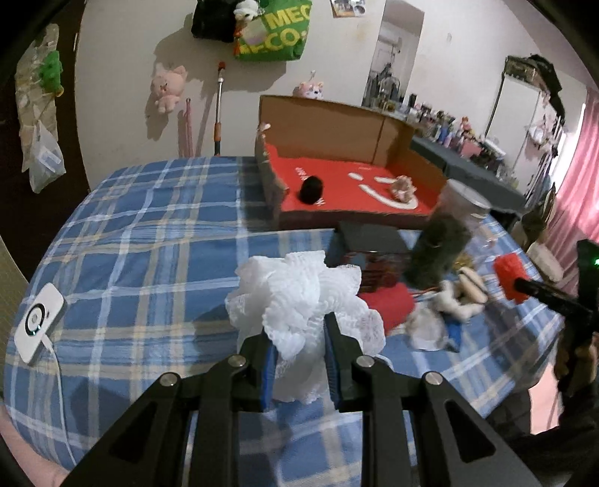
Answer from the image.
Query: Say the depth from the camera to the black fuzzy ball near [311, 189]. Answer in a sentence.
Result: It's 318 millimetres away.
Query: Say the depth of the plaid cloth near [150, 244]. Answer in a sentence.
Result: It's 230 millimetres away.
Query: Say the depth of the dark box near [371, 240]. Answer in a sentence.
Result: It's 193 millimetres away.
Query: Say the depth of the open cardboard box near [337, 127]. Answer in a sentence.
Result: It's 435 millimetres away.
